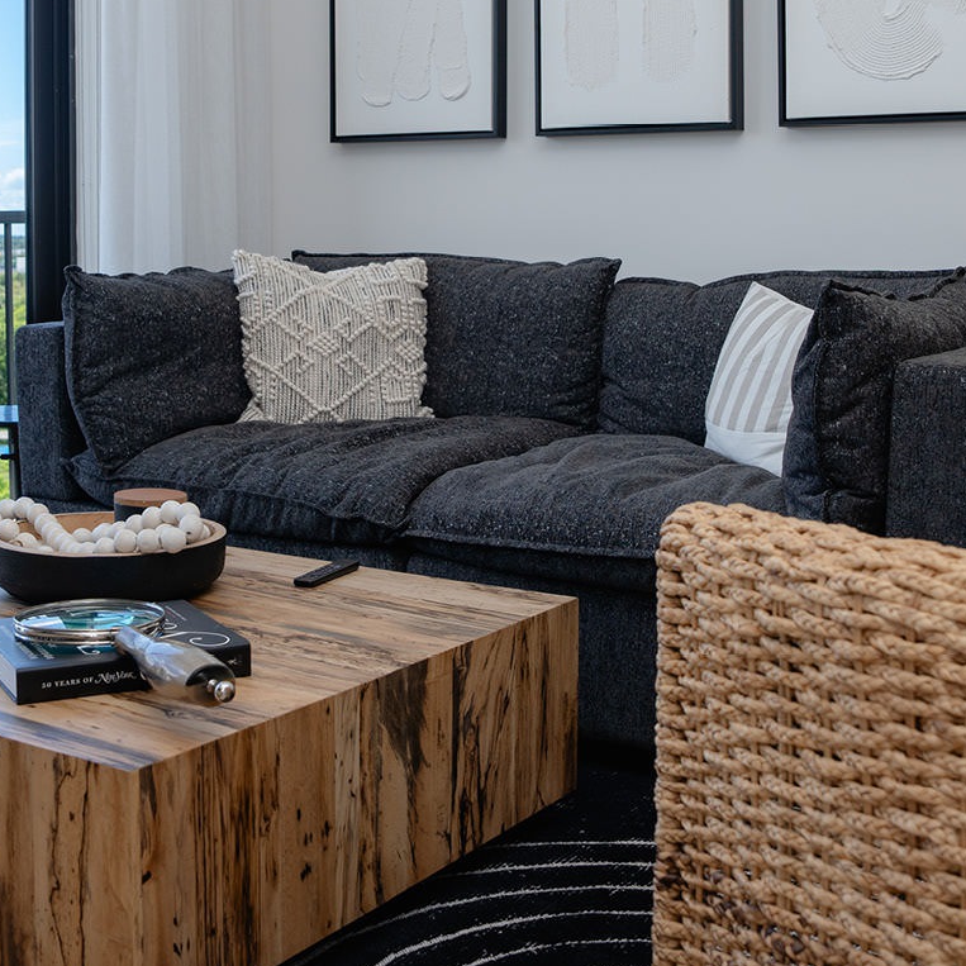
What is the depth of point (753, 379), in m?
3.10
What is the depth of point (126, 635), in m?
1.90
